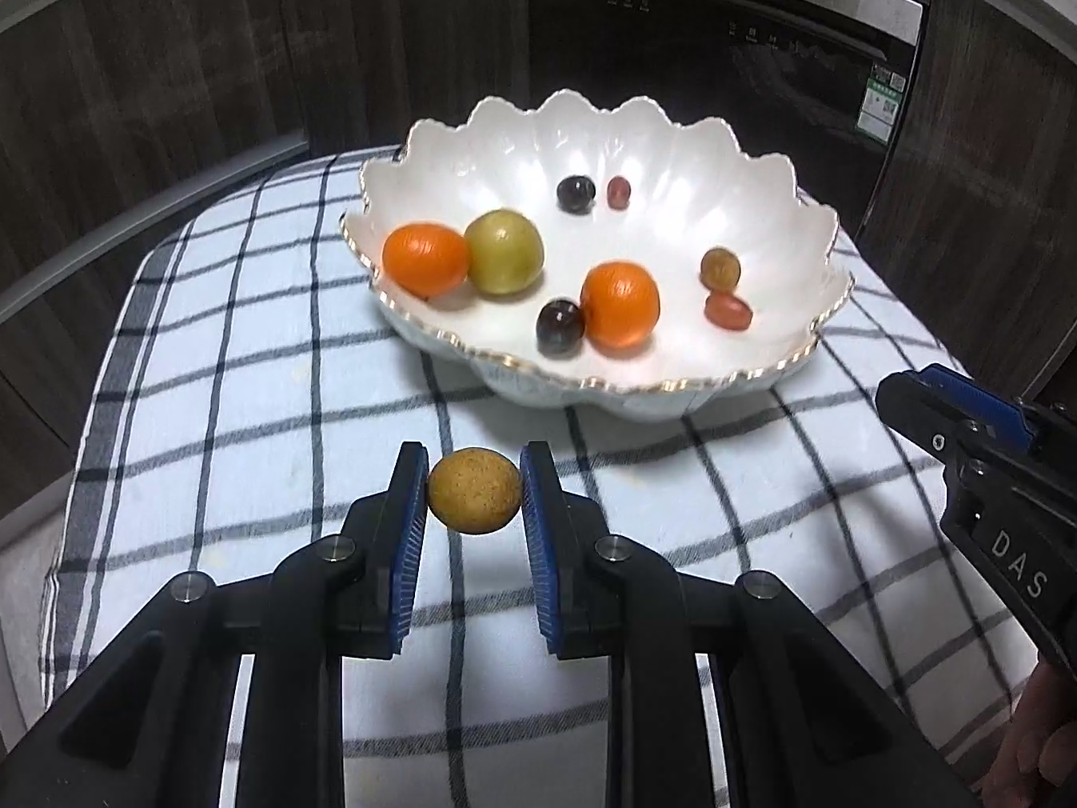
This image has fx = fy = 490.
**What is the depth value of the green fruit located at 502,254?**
The green fruit located at 502,254 sits about 26.3 cm away.

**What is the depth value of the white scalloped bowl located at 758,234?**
The white scalloped bowl located at 758,234 sits about 28.4 cm away.

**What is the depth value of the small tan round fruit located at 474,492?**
The small tan round fruit located at 474,492 sits about 10.9 cm away.

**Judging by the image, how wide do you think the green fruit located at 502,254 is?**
Just about 4.3 cm.

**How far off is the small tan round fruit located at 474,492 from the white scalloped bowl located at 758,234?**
Straight line: 27.7 cm.

